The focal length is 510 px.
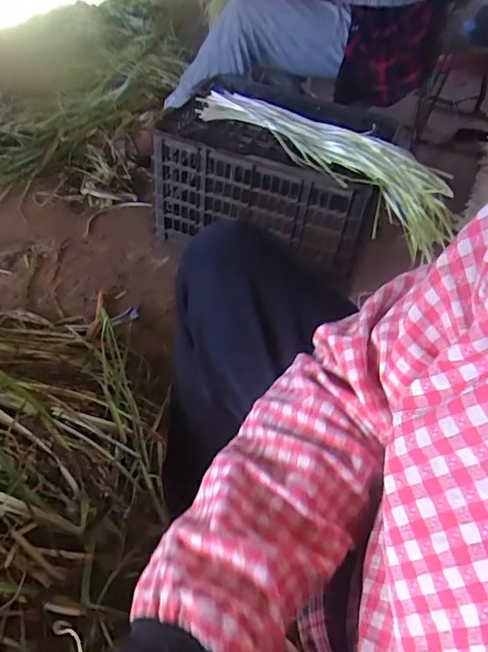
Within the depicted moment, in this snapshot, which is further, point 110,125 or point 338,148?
point 110,125

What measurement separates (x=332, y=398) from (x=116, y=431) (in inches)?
18.78

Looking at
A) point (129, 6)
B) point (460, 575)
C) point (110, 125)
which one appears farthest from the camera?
point (129, 6)

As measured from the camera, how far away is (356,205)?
985mm

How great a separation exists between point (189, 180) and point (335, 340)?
85.6 centimetres

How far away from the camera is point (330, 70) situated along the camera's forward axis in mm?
1590

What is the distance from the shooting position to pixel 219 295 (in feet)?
1.585

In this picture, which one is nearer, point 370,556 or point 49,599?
point 370,556

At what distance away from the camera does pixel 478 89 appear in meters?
2.385

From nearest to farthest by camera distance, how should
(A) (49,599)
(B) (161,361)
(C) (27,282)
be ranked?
(A) (49,599) < (B) (161,361) < (C) (27,282)

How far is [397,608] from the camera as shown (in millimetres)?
224

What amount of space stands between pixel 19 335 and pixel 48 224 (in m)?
0.382

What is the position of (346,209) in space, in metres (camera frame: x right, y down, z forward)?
(0.201, -0.228, 0.992)

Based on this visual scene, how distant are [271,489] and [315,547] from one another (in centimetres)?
4.1

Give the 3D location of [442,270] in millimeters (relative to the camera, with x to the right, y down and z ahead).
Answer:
(103, -29, 264)

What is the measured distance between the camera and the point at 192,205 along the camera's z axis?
1.138m

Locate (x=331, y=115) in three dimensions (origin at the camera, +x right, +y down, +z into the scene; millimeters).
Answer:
(206, -495, 1197)

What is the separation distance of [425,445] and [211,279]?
0.296 metres

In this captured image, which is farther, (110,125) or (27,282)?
(110,125)

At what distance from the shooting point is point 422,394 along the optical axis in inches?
9.43

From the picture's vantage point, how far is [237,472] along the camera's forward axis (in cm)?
31.2

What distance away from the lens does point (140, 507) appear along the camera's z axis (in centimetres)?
67.5

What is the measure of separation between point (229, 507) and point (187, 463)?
56.0cm
